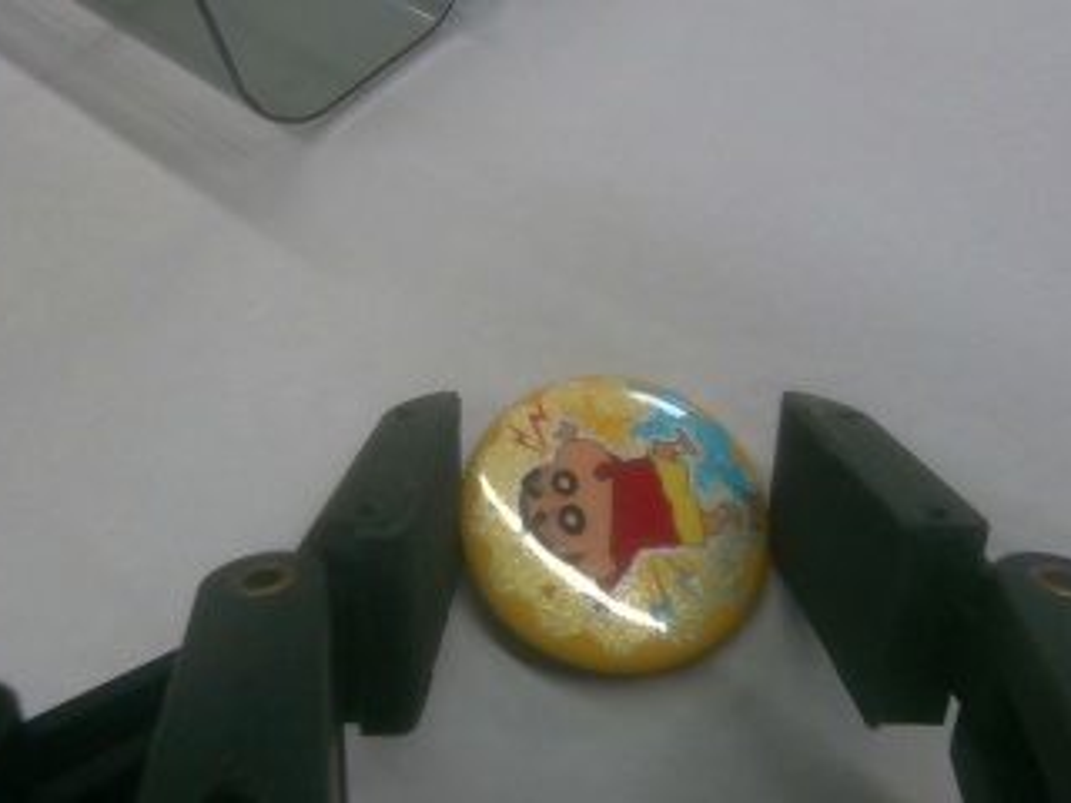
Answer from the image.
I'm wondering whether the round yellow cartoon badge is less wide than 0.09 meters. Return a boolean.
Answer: True
